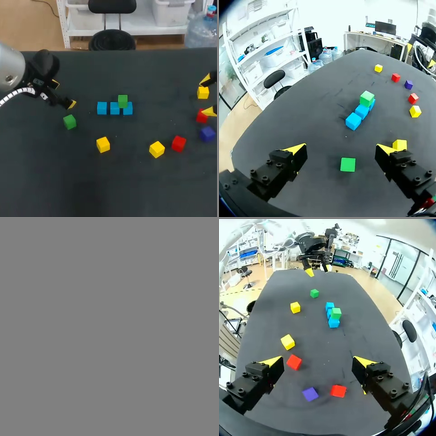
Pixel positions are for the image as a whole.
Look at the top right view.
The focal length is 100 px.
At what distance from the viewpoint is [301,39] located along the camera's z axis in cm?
144.9

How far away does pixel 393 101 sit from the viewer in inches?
11.18

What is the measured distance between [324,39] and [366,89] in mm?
2319

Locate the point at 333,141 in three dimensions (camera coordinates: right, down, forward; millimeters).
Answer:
(14, 85, 236)

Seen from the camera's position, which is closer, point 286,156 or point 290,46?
point 286,156

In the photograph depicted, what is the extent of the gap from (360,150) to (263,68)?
1.78 m

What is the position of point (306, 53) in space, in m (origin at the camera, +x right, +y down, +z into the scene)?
(-0.383, -0.945, 1.416)

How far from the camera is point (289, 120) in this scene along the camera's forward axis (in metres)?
0.30

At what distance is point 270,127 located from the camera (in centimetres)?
29.5

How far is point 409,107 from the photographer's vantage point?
0.829ft

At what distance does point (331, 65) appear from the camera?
0.50 m

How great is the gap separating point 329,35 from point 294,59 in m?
1.40

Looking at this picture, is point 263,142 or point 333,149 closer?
point 333,149

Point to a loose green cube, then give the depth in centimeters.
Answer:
(348, 164), 16.9 centimeters

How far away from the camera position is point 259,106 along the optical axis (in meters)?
1.26

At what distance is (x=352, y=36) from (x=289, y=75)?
2478mm

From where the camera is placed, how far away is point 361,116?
252mm

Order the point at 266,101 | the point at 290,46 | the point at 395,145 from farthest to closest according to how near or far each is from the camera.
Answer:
1. the point at 290,46
2. the point at 266,101
3. the point at 395,145
